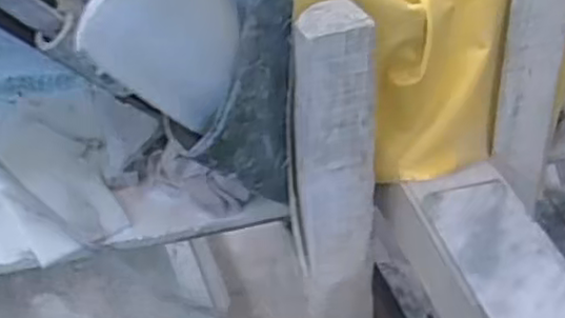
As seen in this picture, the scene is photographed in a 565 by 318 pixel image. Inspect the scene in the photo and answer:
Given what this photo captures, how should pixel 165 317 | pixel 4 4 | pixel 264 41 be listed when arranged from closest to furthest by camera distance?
pixel 4 4 < pixel 264 41 < pixel 165 317

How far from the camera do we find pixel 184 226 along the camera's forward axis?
2.537 feet

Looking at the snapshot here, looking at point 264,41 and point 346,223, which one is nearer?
point 264,41

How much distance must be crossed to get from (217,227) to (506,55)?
1.128 feet

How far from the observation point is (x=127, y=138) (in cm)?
78.2

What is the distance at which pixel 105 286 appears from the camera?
1424mm

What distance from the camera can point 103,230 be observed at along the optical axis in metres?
0.75

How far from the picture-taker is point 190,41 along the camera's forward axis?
0.59 meters

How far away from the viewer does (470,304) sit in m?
0.69

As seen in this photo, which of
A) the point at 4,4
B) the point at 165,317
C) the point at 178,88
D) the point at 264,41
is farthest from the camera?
the point at 165,317

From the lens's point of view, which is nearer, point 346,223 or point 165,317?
point 346,223

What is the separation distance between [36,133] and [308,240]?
0.32m

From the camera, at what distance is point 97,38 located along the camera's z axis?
53.7 cm

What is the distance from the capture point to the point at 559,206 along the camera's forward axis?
1564mm

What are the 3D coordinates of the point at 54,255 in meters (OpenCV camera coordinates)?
(-0.229, 0.097, 0.730)

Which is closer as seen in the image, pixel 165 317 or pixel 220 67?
pixel 220 67

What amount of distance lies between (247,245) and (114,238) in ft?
2.70

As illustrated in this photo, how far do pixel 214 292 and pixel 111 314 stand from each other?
23.5 centimetres

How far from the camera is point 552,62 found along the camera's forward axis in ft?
2.57

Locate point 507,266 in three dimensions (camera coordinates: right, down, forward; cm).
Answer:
(20.8, 10.0, 70.7)

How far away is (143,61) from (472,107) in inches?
14.44

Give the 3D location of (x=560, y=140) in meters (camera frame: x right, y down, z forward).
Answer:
(0.331, -0.022, 0.922)

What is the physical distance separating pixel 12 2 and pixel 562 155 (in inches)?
26.56
